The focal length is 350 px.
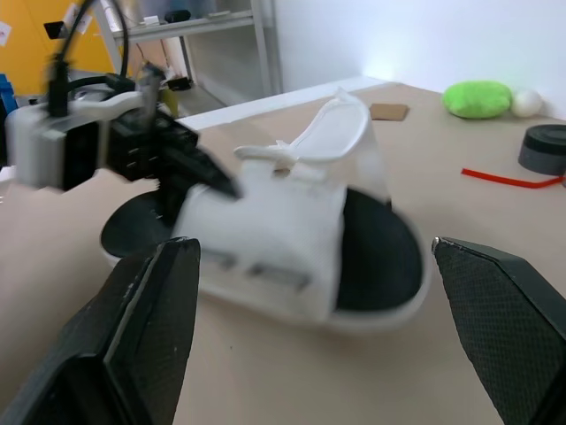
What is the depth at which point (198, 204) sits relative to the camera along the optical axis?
215 mm

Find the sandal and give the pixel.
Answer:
(291, 230)

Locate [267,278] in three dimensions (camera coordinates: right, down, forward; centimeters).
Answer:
(-0.8, 3.5, 18.7)

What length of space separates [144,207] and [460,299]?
25.0 centimetres

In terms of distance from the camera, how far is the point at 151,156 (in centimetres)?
24.2

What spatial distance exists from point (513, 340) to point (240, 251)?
0.475 feet

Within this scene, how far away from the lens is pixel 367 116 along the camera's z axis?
10.11 inches

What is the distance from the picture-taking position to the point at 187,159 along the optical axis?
0.23 metres

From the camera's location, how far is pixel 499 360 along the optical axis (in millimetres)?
71

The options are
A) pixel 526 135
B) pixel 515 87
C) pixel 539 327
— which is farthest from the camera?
pixel 515 87

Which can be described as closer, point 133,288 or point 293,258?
point 133,288

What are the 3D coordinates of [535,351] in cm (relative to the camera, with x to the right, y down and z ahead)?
(4.5, 2.5, 6.2)

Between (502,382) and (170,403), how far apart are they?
0.07 m

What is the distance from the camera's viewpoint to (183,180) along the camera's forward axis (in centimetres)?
23.3

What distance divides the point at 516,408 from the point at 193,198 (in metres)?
0.19

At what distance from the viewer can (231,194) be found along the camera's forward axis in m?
0.22

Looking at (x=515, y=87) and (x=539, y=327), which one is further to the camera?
(x=515, y=87)

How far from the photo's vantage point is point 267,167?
0.26 metres
